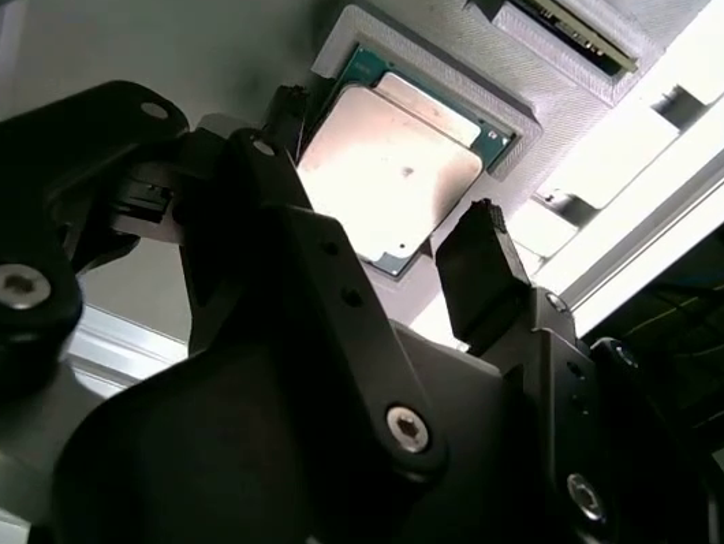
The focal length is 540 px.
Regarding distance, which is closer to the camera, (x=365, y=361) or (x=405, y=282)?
(x=365, y=361)

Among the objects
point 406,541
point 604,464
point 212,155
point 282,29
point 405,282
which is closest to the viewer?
point 406,541

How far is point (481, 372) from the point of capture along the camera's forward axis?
3.87 inches

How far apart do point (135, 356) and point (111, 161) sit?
5.84 inches

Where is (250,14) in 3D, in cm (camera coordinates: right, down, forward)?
(-2.7, -6.3, 13.1)

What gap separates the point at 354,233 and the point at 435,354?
0.07 metres

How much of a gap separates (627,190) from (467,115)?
0.07 meters

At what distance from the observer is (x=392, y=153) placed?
0.454 ft

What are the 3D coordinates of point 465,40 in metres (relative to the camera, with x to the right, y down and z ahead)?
(0.025, -0.057, 0.135)

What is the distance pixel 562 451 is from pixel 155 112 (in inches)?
3.64

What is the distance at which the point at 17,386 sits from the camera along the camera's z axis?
0.06 m

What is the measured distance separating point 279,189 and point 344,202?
48 mm

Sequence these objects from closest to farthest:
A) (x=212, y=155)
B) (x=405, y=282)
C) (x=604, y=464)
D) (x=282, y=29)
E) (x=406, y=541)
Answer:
(x=406, y=541), (x=604, y=464), (x=212, y=155), (x=282, y=29), (x=405, y=282)

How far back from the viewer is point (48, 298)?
0.202 ft

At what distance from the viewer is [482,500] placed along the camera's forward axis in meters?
0.07

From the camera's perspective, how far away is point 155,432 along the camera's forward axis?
6.0 centimetres

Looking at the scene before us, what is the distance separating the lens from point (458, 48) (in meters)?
0.14

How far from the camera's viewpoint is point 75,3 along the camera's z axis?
12.8cm

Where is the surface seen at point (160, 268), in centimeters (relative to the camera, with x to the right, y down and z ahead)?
(-6.8, -0.1, 18.0)

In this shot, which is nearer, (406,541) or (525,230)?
(406,541)

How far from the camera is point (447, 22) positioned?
132 millimetres

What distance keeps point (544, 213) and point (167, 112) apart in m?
0.12

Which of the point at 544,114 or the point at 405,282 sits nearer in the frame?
the point at 544,114
